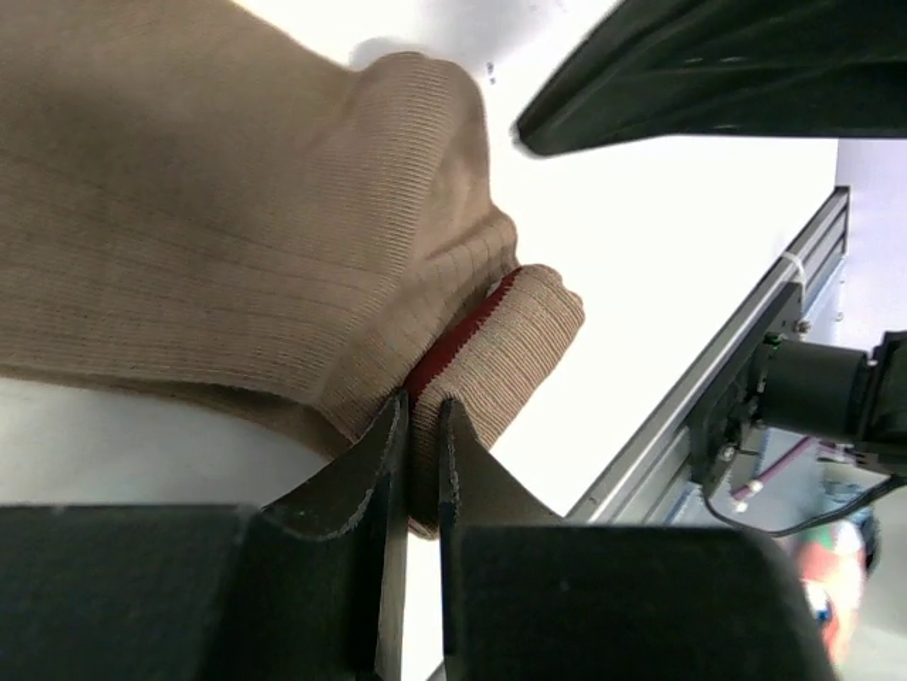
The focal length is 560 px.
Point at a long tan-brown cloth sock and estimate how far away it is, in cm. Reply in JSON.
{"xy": [250, 226], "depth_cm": 11.9}
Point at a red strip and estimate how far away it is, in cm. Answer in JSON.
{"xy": [440, 358], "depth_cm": 15.1}
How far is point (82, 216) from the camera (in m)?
0.097
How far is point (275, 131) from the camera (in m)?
0.119
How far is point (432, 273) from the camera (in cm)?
15.1
